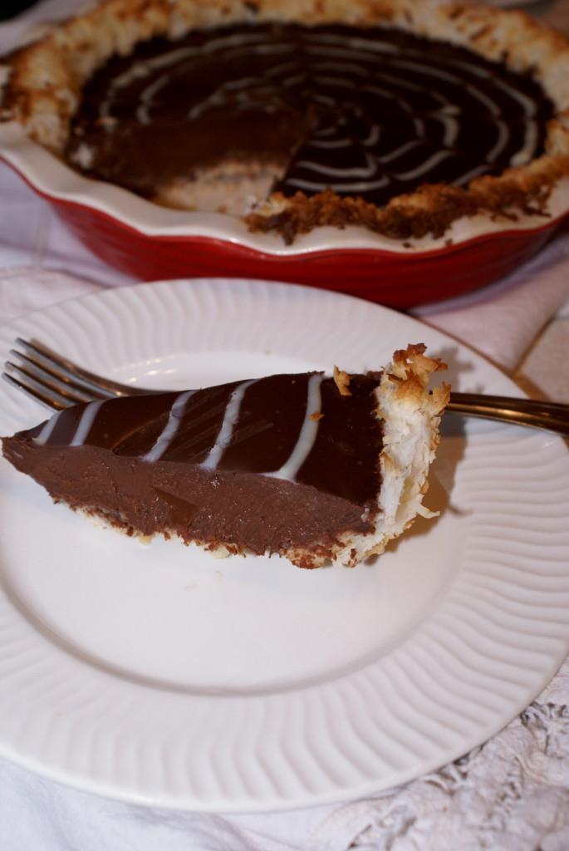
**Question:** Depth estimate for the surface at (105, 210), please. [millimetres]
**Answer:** 437mm.

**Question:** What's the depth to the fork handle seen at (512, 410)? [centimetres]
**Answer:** 39.8cm.

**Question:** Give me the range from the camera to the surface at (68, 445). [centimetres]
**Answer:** 37.8cm.

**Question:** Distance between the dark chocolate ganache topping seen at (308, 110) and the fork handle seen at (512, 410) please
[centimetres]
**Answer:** 21.8cm.

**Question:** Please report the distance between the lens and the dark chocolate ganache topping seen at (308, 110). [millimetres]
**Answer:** 556mm.

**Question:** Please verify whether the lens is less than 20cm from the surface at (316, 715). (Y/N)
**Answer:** N.

